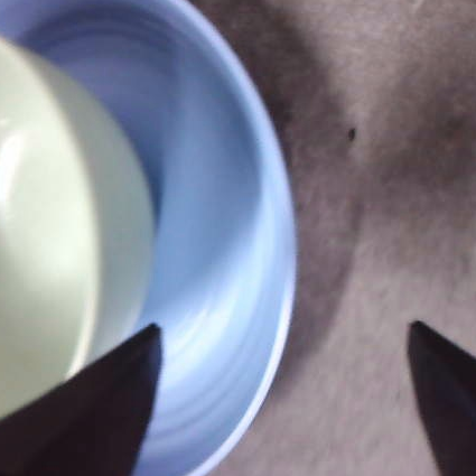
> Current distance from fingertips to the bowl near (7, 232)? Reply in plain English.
159mm.
